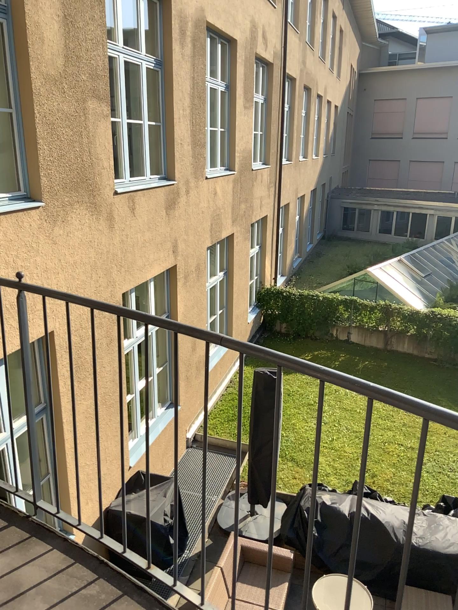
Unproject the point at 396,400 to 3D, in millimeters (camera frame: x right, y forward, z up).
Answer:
(335, 1025, -196)

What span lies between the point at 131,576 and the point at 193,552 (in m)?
0.35

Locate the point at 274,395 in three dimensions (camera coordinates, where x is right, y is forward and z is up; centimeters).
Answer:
(12, 135, -25)

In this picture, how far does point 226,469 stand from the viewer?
4.93 ft

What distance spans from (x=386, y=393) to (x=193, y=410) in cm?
66

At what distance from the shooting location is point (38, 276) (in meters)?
4.93

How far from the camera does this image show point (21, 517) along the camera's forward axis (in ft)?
7.02

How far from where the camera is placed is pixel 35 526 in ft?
6.85

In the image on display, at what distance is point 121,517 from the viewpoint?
6.21 feet

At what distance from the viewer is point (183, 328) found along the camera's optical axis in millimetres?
1529

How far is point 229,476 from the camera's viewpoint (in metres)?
1.50

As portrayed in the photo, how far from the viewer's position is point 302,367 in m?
1.21

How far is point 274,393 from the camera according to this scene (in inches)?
53.1

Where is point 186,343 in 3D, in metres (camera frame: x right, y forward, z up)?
(-0.13, 1.51, -0.12)
